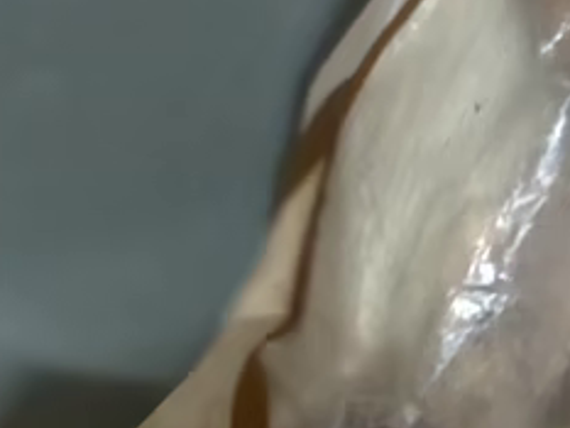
Input: I want to know how far the spot at pixel (8, 358) is from the camera.
Output: 5.6 inches.
Input: How far is it from the spot at pixel (79, 86) over to the spot at pixel (135, 189)?
Output: 0.8 inches.
Input: Give the depth of the spot at pixel (15, 28) relative to the camera.
Output: 5.6 inches.
